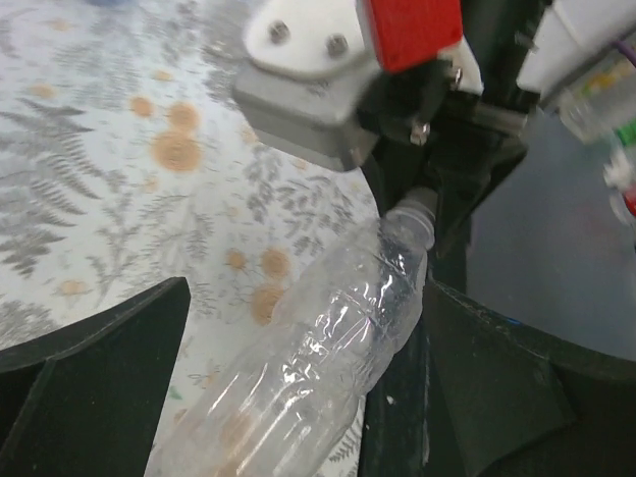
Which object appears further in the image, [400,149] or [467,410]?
[400,149]

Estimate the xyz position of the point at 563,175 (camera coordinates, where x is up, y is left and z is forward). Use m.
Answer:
(0.104, -0.408, 0.671)

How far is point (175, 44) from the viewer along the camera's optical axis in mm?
418

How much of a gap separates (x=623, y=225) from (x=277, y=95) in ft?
2.653

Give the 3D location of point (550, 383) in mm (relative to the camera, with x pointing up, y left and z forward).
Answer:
(-26, -42, 72)

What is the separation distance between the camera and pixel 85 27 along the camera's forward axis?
1.243 ft

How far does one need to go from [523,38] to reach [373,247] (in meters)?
0.112

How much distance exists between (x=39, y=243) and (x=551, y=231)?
639 mm

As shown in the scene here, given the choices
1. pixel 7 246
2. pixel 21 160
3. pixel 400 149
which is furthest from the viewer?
pixel 21 160

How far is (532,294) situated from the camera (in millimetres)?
533

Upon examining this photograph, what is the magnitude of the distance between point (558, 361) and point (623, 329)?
671mm

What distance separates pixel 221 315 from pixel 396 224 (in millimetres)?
186

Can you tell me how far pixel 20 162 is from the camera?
1.022 ft

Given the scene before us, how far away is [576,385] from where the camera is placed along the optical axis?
0.065 m

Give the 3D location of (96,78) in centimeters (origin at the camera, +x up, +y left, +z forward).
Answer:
(14.9, 20.7, 36.5)

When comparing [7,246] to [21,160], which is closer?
[7,246]

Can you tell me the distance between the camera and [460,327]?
0.375 feet

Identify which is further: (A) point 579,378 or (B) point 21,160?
(B) point 21,160

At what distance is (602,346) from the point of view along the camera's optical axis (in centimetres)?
56.2

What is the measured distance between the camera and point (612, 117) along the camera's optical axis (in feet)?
2.294

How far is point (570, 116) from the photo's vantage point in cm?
72.6

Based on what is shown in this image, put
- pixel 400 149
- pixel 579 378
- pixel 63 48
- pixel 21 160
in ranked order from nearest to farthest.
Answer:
pixel 579 378 → pixel 400 149 → pixel 21 160 → pixel 63 48

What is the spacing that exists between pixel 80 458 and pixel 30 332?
250 millimetres
